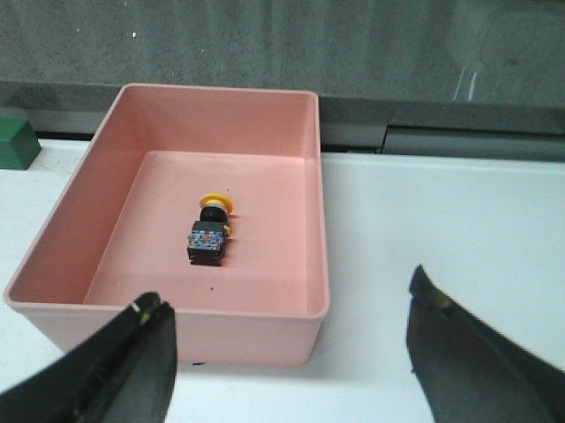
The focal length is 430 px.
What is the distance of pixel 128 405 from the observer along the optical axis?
88 mm

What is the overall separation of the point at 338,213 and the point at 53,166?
1.227 ft

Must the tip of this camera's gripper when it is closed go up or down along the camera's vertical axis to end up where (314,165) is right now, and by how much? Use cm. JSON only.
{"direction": "up", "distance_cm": 7.0}

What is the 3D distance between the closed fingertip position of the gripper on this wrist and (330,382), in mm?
302

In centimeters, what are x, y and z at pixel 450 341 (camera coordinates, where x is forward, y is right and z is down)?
(8.9, 3.5, 2.8)

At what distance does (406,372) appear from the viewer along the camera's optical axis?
0.396 metres

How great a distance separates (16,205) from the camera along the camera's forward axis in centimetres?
52.3

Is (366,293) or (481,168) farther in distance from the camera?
(481,168)

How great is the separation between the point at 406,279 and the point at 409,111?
22.5cm

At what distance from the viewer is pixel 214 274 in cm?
45.8

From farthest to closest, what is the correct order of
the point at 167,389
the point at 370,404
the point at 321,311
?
the point at 370,404
the point at 321,311
the point at 167,389

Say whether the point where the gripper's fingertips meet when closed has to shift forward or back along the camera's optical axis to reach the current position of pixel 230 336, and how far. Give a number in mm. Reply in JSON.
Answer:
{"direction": "forward", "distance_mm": 224}

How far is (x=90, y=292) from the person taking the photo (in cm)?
43.9

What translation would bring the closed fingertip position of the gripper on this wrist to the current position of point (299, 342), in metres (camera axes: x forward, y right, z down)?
(0.229, 0.013, 0.080)

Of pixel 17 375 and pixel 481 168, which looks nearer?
pixel 17 375

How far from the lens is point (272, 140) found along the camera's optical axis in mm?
579

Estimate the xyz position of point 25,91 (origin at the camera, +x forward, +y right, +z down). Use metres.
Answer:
(0.555, -0.322, -0.139)

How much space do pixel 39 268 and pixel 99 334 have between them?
0.315m

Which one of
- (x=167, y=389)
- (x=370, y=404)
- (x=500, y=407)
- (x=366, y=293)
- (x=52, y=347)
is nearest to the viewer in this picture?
(x=500, y=407)

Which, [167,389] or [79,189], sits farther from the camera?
[79,189]

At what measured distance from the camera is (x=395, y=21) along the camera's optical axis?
2.376 feet

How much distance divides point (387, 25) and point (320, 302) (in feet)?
1.783

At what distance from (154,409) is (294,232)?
1.332 ft

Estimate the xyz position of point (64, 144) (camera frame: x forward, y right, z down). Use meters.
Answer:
(0.604, -0.296, -0.079)

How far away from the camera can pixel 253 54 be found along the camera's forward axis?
623 millimetres

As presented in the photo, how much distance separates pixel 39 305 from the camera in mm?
316

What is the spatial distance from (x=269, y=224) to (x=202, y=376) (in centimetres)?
18.8
